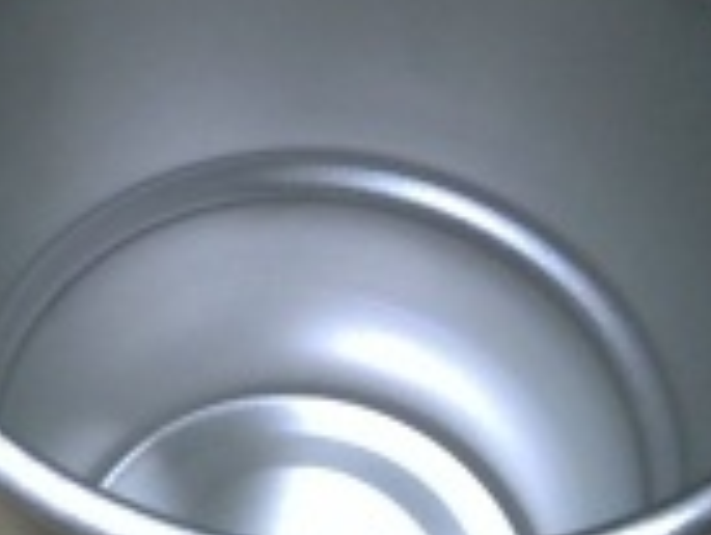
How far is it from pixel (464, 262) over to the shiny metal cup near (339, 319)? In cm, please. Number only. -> 1.7
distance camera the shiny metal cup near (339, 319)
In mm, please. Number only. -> 138
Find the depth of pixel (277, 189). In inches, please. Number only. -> 5.1
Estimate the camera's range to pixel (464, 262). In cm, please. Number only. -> 13.1
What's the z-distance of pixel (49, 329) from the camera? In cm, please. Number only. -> 11.7
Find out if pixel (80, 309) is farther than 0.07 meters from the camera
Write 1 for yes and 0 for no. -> 1
